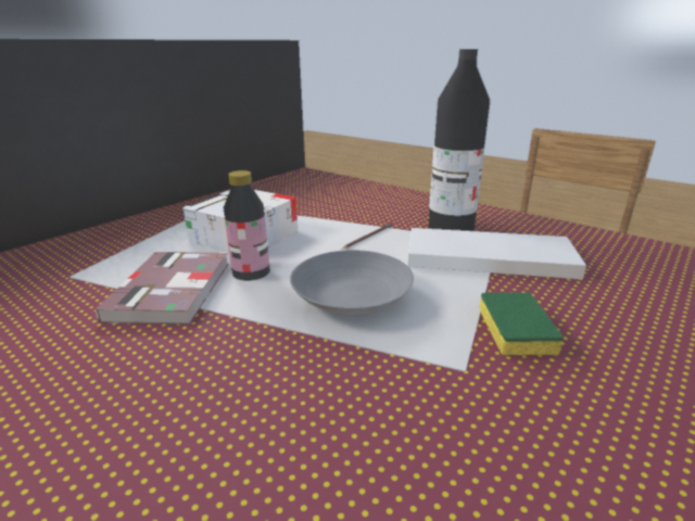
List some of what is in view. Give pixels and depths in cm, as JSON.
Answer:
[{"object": "bowl", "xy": [352, 281], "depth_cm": 64.9}, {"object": "bottle", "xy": [245, 229], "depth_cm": 62.7}, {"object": "book", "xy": [164, 289], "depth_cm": 60.0}, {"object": "box", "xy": [495, 253], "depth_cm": 68.5}]

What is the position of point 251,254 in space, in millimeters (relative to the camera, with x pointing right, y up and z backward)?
(-140, 9, -645)

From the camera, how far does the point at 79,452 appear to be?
38.6cm

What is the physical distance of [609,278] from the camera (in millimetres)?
661

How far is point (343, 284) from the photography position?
25.21 inches

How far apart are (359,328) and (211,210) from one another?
1.191 ft

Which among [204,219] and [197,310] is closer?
[197,310]

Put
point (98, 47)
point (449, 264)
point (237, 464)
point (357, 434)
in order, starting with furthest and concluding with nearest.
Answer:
point (98, 47), point (449, 264), point (357, 434), point (237, 464)

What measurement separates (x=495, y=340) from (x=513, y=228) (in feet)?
1.278

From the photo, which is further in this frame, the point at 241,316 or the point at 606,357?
the point at 241,316

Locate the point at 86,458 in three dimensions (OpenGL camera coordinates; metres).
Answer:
(-0.224, -0.170, -0.380)

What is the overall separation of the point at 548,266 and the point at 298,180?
0.697 meters

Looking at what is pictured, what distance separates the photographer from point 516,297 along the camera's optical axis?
562 mm

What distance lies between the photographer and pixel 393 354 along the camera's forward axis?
0.503 meters

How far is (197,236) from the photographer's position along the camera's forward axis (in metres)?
0.777

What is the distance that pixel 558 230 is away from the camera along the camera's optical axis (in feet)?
2.732

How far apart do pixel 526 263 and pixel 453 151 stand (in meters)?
0.228

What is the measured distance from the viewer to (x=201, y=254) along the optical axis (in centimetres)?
70.0
